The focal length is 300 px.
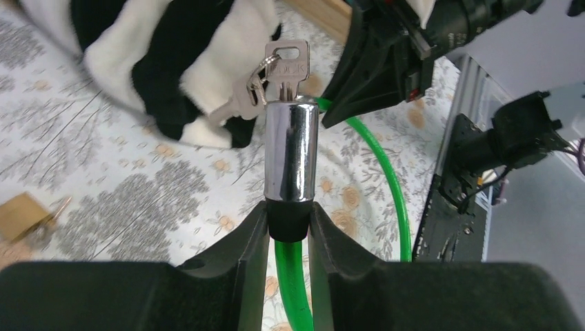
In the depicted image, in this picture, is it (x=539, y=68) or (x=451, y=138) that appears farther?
(x=539, y=68)

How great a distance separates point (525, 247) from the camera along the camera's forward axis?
1.683 ft

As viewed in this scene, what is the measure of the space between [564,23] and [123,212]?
0.819 metres

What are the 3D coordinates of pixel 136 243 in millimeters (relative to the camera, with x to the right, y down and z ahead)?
(-139, 66, 259)

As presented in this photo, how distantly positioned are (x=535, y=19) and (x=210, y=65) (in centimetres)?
67.2

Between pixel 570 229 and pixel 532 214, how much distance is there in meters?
0.125

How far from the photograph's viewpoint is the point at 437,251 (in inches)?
16.46

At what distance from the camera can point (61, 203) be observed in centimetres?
24.5

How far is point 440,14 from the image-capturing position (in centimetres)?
21.4

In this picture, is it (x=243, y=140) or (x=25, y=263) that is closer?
(x=25, y=263)

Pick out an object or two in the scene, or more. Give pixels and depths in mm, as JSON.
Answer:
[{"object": "silver key", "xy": [286, 65], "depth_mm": 133}, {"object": "small brown block", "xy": [24, 214], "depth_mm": 222}]

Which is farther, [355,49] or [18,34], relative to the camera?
[18,34]

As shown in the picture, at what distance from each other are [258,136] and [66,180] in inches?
7.49

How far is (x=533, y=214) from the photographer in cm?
56.4

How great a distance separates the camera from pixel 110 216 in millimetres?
257

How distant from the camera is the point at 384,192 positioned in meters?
0.414

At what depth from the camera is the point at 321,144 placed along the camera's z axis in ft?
1.289

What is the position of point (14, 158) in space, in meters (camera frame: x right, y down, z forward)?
(-0.230, -0.008, 0.242)
